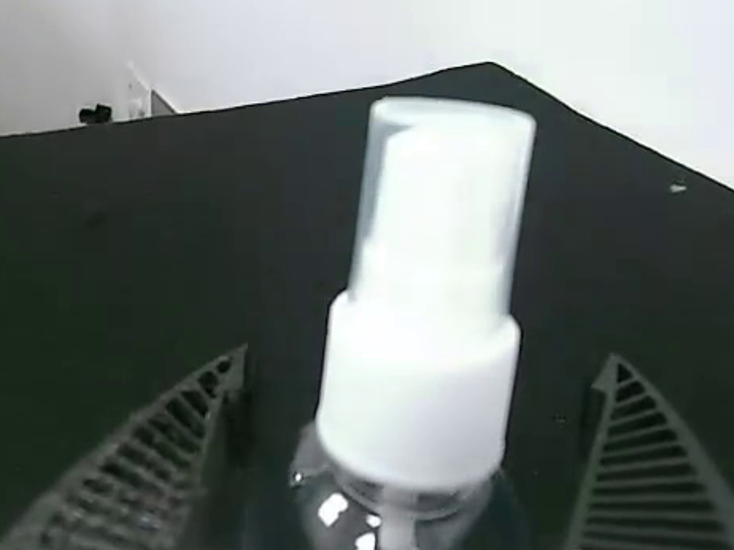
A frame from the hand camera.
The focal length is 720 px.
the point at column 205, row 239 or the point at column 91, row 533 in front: point at column 91, row 533
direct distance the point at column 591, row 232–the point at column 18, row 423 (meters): 0.226
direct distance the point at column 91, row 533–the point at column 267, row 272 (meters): 0.186
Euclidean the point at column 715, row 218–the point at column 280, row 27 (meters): 0.519
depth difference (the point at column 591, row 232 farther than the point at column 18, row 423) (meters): 0.095
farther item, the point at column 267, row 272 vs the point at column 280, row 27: point at column 280, row 27
